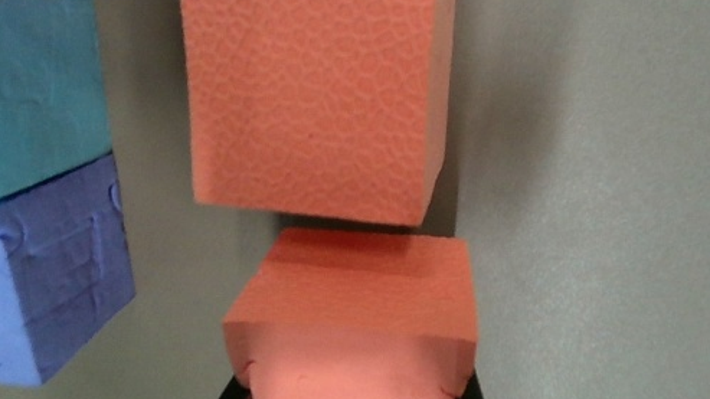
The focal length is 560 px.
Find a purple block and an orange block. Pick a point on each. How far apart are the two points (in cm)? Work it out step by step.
Purple block: pixel (23, 275), depth ≈ 17.0 cm
Orange block: pixel (350, 391), depth ≈ 12.8 cm
Difference in the image plane ≈ 10.5 cm
Depth difference = 17.0 - 12.8 = 4.2 cm
Straight-line distance = √(difference in the image plane² + depth difference²) = √(10.5² + 4.2²) = 11.3 cm
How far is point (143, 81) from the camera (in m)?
0.199
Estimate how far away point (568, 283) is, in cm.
19.8
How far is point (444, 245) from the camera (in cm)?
16.6
